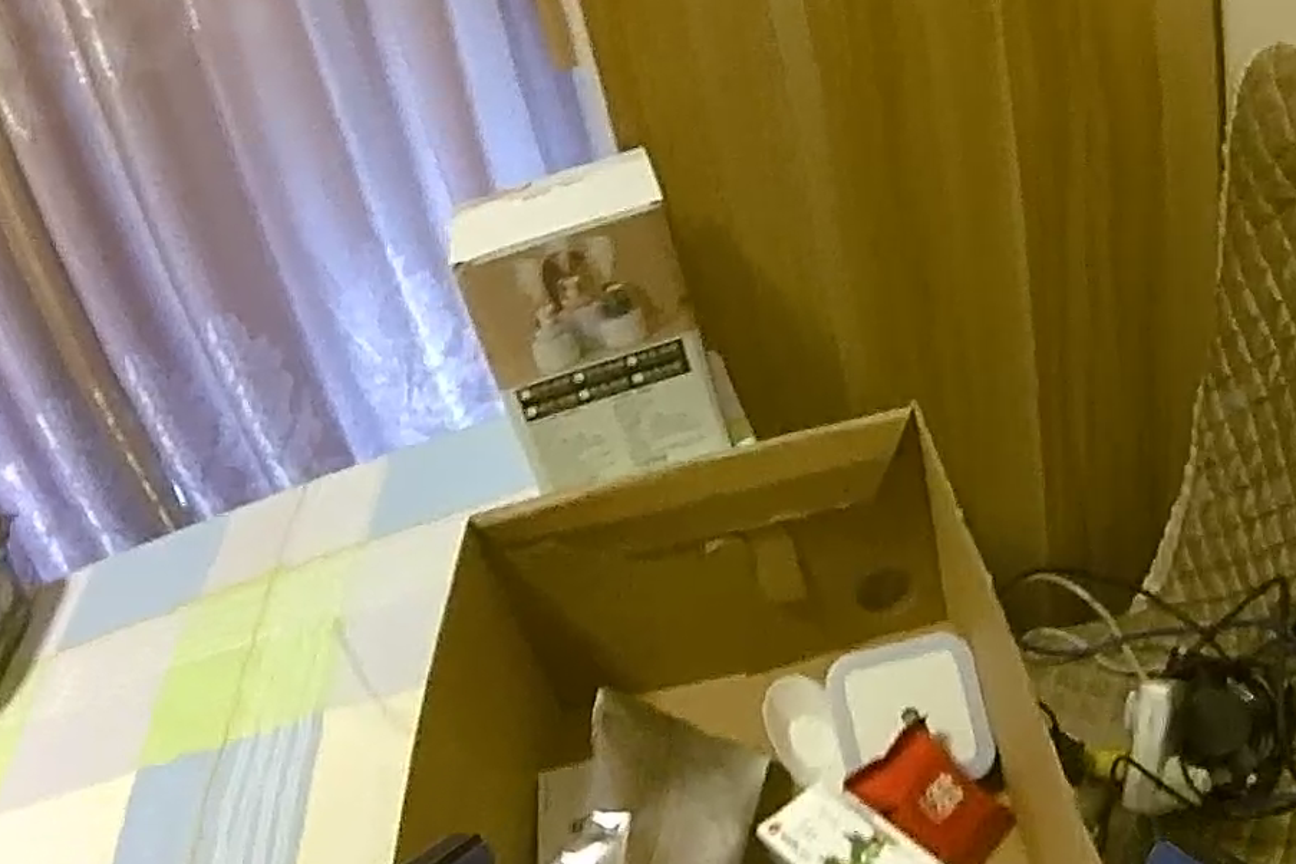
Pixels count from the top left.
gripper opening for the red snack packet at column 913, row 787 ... 3.5 cm
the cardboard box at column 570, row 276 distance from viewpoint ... 61.3 cm
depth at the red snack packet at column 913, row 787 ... 42.6 cm
